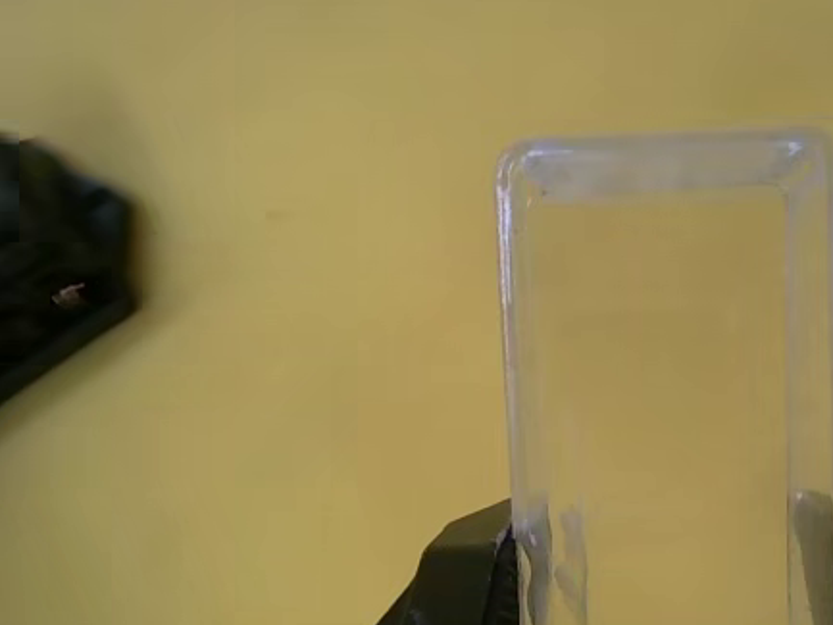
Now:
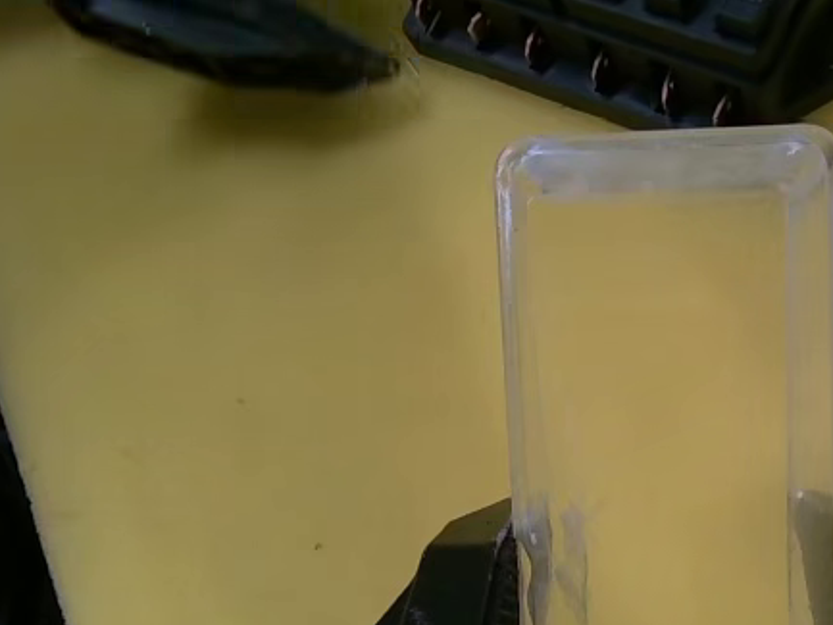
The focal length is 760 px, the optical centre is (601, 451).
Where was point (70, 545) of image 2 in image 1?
out of view
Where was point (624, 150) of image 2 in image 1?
moved
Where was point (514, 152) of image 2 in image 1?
moved
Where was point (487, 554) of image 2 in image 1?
on the gripper
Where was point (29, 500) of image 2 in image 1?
out of view
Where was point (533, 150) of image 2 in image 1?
moved
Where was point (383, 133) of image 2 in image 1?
out of view
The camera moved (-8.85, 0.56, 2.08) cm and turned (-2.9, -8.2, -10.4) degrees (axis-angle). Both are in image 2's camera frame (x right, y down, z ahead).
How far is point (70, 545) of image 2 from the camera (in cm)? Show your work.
Same point in image 1: out of view, so can't triangulate
Estimated depth ≈ 19.2 cm
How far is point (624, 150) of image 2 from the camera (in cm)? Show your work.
Same point in image 1: it moved, so can't triangulate
Estimated depth ≈ 9.0 cm
